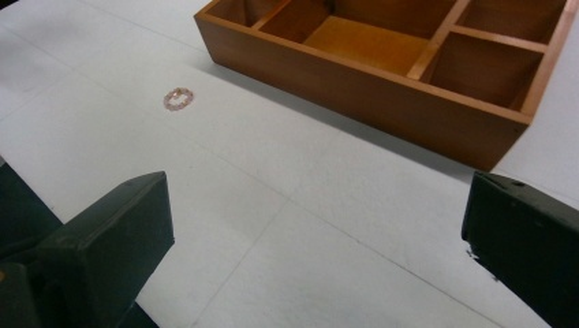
Q: Tell me the distance between the box at (381, 82) and point (533, 23).
A: 14.0cm
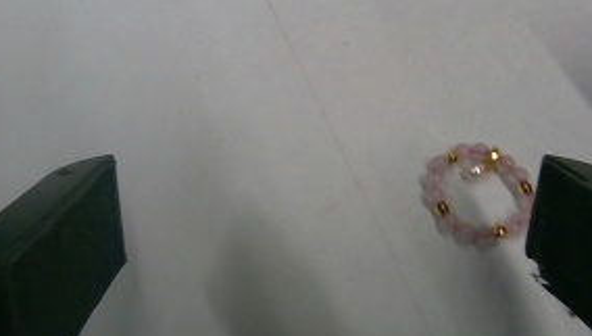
Q: Tell me the distance between point (155, 220) and point (157, 188).
A: 0.9cm
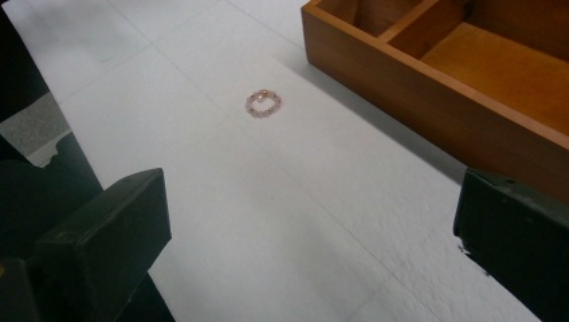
Q: Tell me the distance between the box at (430, 79) and point (537, 15).
A: 12.4cm
